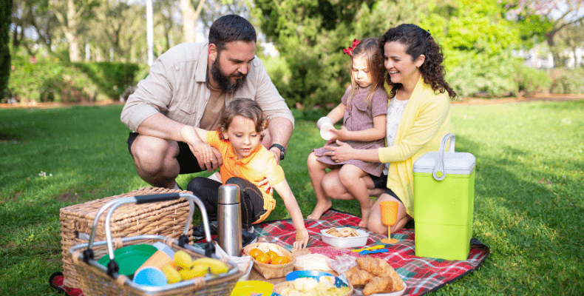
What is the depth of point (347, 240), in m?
2.613
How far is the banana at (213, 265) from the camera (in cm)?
156.5
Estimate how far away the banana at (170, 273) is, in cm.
152.0
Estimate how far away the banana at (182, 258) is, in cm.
162.0
